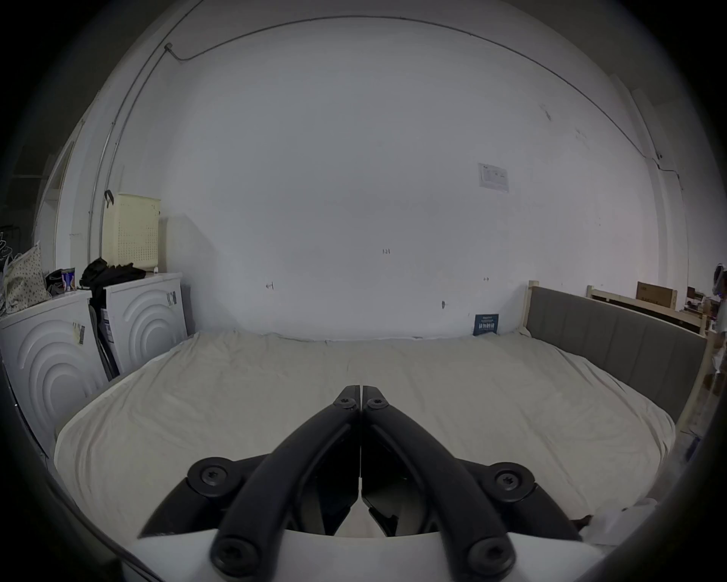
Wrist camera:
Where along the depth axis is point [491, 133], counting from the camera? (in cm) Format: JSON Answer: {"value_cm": 101.0}
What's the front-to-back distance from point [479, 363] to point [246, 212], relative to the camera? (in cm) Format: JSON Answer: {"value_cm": 28.2}
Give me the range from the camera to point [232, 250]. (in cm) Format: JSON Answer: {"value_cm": 112.1}
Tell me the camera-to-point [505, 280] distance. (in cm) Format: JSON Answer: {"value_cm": 116.9}
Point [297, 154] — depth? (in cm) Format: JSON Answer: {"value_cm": 103.7}
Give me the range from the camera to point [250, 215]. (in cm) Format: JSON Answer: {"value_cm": 109.1}
